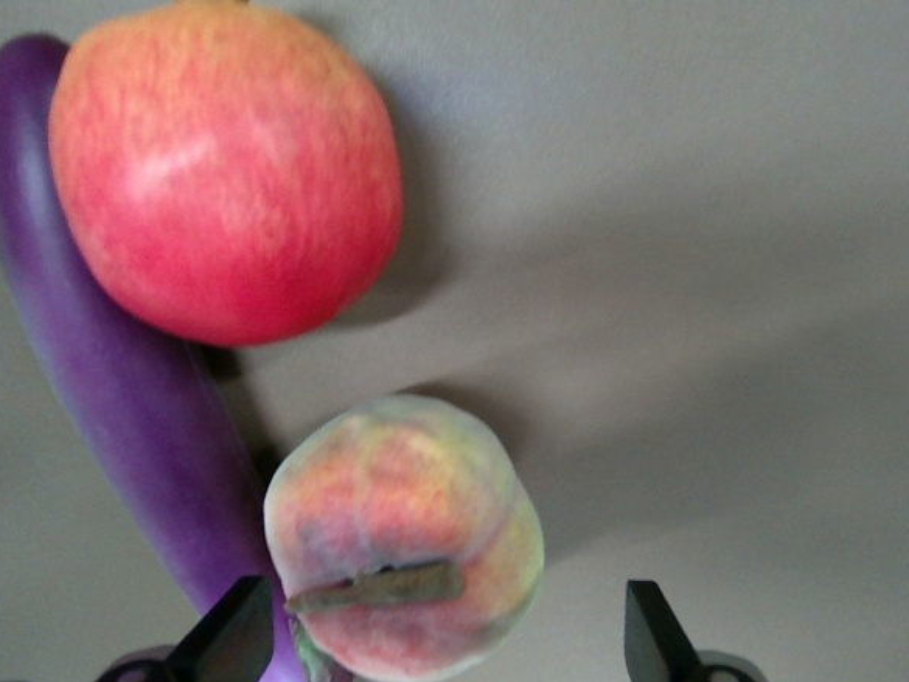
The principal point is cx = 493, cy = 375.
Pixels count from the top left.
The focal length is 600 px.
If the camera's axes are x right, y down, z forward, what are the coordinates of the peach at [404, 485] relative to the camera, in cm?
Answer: (-2.1, 2.6, 14.2)
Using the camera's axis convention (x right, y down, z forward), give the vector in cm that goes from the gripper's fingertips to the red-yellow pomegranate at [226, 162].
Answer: (-3.9, -10.0, -5.2)
